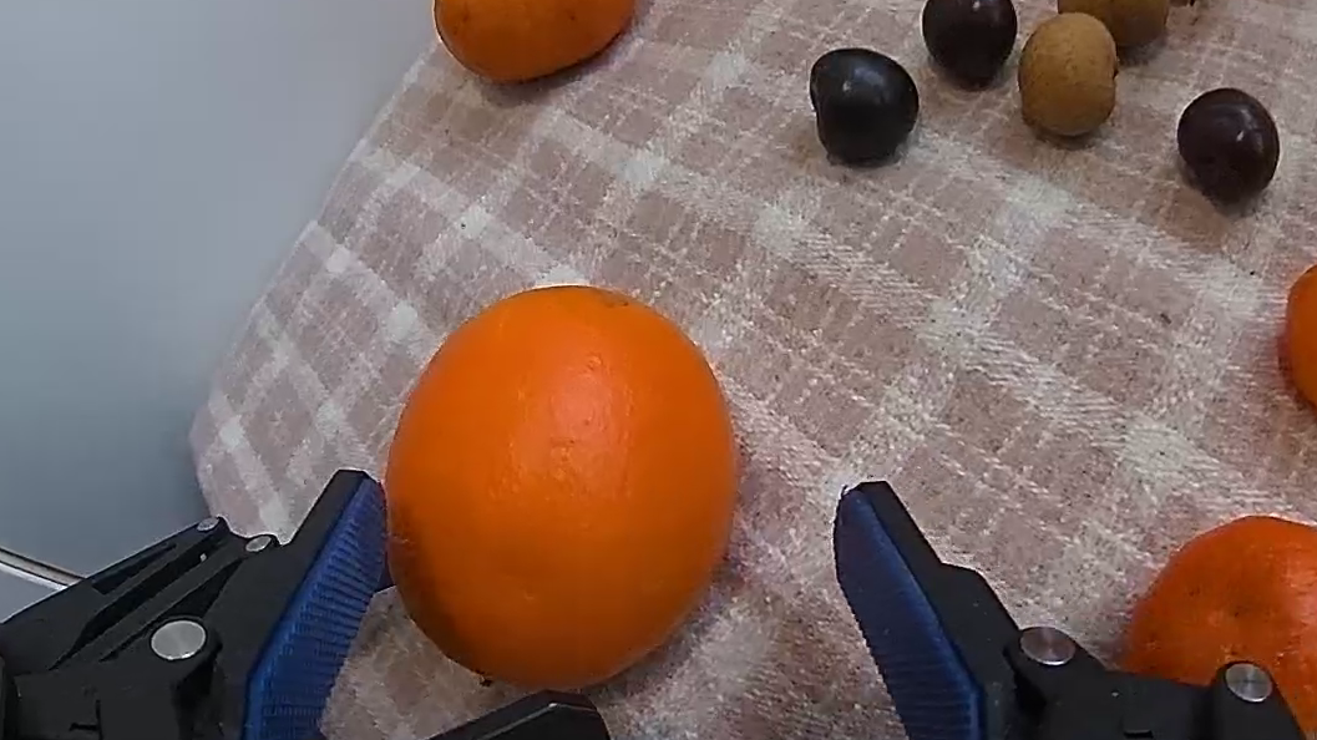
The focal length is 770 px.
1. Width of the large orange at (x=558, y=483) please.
5.9 cm
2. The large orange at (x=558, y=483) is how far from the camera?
11.3 cm
